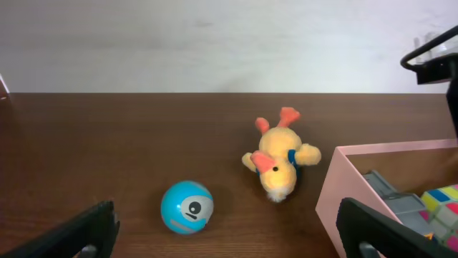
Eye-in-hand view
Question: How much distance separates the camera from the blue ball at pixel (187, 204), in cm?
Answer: 24.0cm

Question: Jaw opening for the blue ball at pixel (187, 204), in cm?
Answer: 5.5cm

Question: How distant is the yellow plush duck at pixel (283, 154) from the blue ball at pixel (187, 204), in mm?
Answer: 154mm

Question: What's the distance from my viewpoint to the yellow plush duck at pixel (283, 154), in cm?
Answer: 32.7cm

